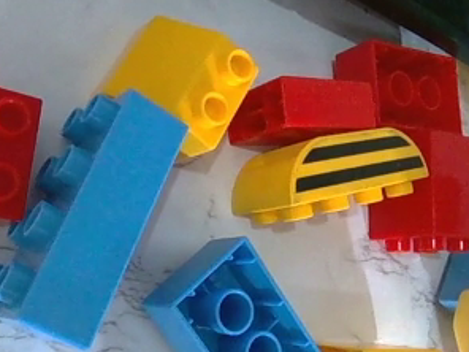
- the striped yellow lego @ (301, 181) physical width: 1.0 inches
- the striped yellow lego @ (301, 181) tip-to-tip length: 2.6 inches
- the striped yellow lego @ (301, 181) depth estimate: 7.3 inches
